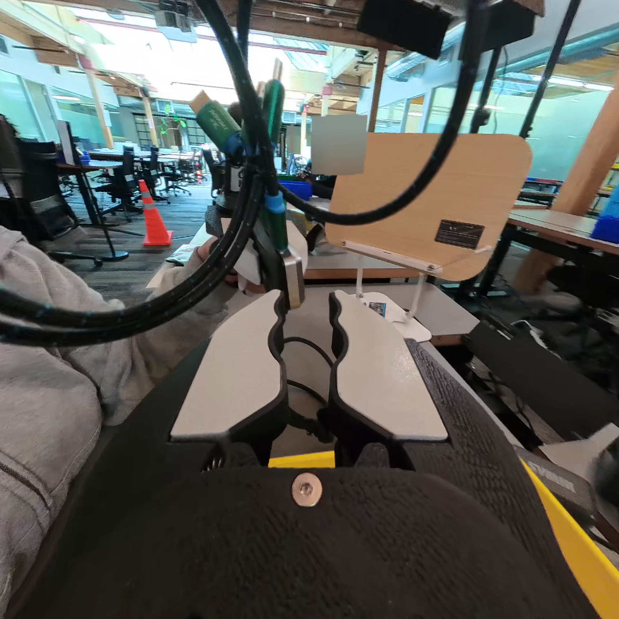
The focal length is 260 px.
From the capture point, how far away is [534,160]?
3.637 meters

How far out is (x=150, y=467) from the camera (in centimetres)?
5.7

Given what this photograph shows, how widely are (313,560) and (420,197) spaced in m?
0.550

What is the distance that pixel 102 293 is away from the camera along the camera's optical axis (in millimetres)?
2049

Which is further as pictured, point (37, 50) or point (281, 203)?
point (37, 50)

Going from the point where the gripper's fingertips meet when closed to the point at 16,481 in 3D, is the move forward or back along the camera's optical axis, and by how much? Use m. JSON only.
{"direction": "forward", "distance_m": 0.055}

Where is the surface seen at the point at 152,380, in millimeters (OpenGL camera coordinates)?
(-221, -100, -364)

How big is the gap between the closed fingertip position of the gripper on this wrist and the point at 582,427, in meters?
0.503

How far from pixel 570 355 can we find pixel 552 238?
28.01 inches

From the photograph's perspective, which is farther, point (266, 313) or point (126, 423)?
point (266, 313)

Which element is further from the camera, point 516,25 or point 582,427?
point 516,25

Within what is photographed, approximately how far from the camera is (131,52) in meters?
4.711

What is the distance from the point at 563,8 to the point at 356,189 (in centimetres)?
513.8

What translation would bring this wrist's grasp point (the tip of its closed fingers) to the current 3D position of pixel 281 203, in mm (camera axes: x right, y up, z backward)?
(-16, 53, -4)

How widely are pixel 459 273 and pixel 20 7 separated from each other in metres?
7.520

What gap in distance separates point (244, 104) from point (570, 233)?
1912mm

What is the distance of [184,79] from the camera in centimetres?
499.6

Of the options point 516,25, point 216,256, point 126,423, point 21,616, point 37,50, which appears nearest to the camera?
point 21,616

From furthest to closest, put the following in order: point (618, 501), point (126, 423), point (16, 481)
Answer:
point (618, 501) → point (16, 481) → point (126, 423)

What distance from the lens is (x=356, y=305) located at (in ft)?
0.370

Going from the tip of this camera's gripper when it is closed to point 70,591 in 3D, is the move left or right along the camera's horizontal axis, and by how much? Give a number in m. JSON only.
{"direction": "left", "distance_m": 0.036}

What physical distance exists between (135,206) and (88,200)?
1.130m

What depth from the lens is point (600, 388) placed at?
38.1 centimetres

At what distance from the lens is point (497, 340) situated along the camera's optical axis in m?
0.529

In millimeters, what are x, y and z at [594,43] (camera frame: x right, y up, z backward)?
(3327, 3109, -3037)

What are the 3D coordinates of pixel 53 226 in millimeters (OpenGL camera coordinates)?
(-2024, 659, -2054)

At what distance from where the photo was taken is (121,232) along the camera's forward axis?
333.4 cm
